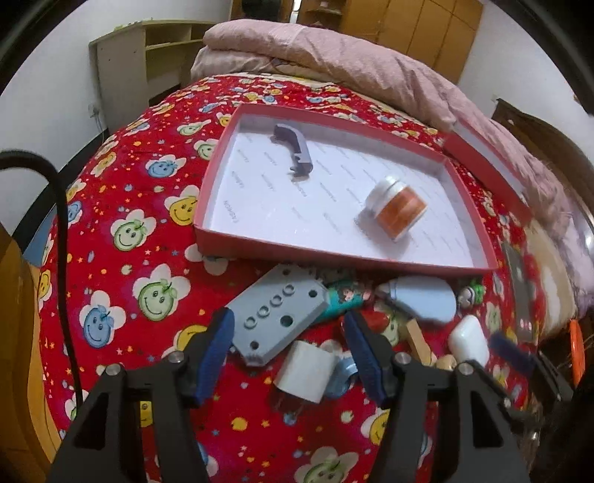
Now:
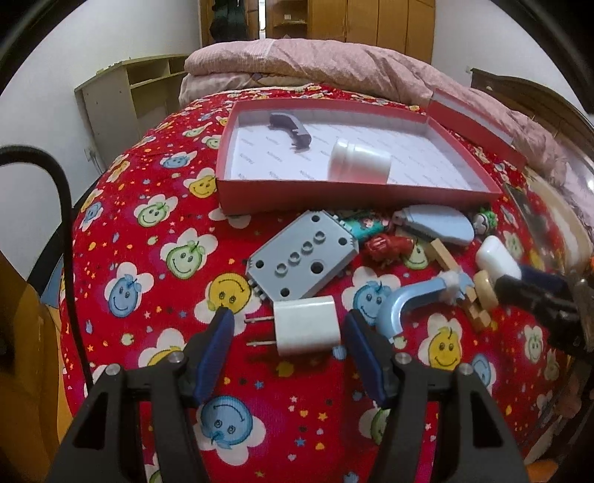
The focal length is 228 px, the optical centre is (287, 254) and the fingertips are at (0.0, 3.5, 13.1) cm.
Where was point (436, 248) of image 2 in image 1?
[411, 331]
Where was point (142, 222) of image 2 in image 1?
[117, 243]
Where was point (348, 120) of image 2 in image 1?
[358, 144]
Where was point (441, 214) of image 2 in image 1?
[427, 288]
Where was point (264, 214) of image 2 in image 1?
[241, 262]
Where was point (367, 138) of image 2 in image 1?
[373, 172]
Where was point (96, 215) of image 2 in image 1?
[75, 219]
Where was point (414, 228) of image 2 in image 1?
[395, 304]
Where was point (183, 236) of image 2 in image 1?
[157, 272]
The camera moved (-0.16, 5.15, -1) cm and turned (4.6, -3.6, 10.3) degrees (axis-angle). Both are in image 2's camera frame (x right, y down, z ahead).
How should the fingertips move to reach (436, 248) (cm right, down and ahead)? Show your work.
Match in image 1: (411, 331)
Lens distortion: too large to triangulate
Depth by eye: about 13.7 cm
Right of the camera: about 10.6 cm
Down from the camera: about -0.4 cm
Offset = (right, down, depth) - fingertips = (10.6, -0.4, 13.7) - (0.0, 3.5, 13.1) = (10.6, -3.9, 0.6) cm
Would closing now pinch that exact spot? no
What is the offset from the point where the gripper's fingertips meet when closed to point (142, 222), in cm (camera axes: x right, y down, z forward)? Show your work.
Match in image 1: (117, 243)
Lens distortion: too large to triangulate
Depth by eye: about 15.6 cm
Right of the camera: about -11.8 cm
Down from the camera: about -2.5 cm
Offset = (right, down, depth) - fingertips = (-11.8, -2.5, 15.6) - (0.0, 3.5, 13.1) = (-11.8, -6.0, 2.5) cm
Would closing now pinch that exact spot? no
